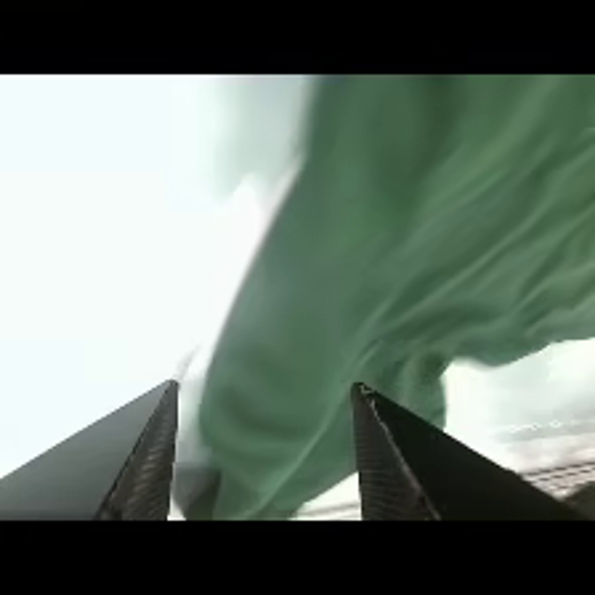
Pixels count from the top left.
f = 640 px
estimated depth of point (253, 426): 0.337 metres
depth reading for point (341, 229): 0.273 metres
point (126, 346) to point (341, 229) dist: 0.102 metres
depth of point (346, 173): 0.254 metres
